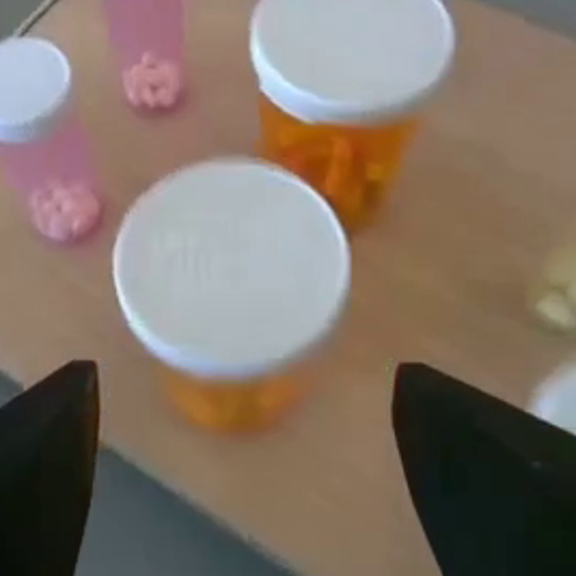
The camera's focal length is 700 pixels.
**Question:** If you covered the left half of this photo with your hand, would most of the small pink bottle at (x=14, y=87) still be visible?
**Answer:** No

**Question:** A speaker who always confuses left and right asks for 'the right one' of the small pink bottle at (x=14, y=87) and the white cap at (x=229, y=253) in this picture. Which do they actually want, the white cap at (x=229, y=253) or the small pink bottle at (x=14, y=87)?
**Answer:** The small pink bottle

